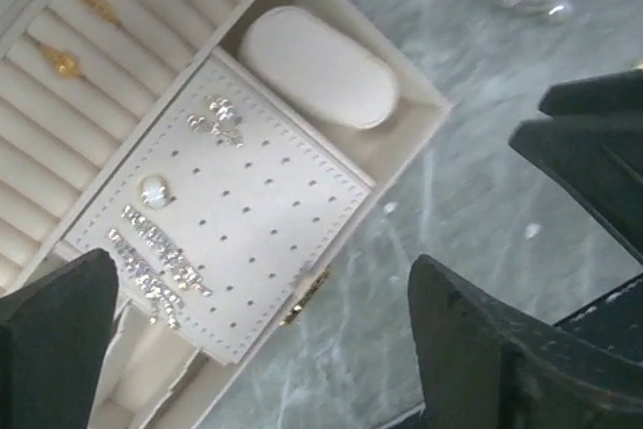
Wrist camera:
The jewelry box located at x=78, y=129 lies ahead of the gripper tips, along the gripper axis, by 0.097 m.
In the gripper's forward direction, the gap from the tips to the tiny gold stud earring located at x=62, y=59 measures 0.113 m.
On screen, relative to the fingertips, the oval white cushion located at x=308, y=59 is higher.
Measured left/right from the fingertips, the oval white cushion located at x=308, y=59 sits 0.015 m right.
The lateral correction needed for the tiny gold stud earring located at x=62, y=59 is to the left.
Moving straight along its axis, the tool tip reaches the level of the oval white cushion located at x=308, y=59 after 0.123 m.
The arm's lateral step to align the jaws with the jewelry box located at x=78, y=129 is 0.083 m left.
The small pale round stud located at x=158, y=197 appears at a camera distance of 0.252 m.
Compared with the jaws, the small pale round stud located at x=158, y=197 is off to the left.
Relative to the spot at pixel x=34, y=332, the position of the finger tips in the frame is higher.
